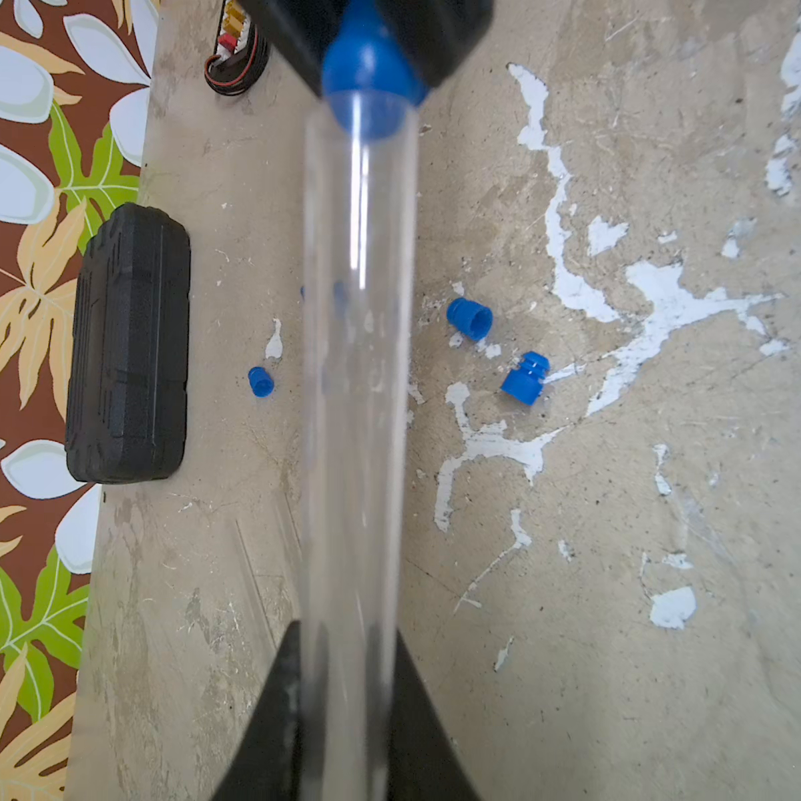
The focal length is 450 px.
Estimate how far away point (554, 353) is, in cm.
20.4
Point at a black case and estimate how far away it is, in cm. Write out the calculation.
Location: (127, 390)
Opposite edges: (123, 483), (136, 204)
Apparent span = sqrt((136 - 123)^2 + (483 - 204)^2) = 279 px
True span ≈ 24.2 cm
Distance = focal length * true span / apparent span = 450 * 24.2 / 279 = 39.0 cm
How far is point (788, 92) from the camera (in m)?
0.159
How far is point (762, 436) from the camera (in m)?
0.154
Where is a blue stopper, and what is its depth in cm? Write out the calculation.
Location: (523, 385)
Opposite edges: (515, 397), (540, 355)
Apparent span = sqrt((540 - 515)^2 + (397 - 355)^2) = 49 px
True span ≈ 2.1 cm
Distance = focal length * true span / apparent span = 450 * 2.1 / 49 = 19.3 cm
